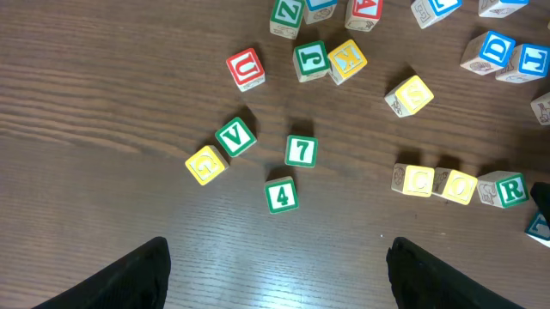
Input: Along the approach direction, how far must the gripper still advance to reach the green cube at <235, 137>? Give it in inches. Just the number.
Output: 7.4
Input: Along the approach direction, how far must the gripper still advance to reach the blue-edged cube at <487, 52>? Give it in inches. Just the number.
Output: 9.0
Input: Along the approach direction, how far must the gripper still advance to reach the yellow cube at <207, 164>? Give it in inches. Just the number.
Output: 6.9
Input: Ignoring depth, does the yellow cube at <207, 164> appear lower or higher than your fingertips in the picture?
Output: higher
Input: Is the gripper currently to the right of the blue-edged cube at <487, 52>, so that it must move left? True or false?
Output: false
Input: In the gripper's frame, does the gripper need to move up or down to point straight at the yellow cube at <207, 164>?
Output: down
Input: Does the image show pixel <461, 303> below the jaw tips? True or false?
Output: true
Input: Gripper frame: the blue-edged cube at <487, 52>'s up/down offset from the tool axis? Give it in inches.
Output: up 1.7
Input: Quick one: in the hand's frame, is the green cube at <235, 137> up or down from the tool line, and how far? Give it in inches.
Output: down 1.4
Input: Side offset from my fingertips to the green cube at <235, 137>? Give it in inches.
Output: left 1.6
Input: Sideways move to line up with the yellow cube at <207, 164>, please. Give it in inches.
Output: left 2.7
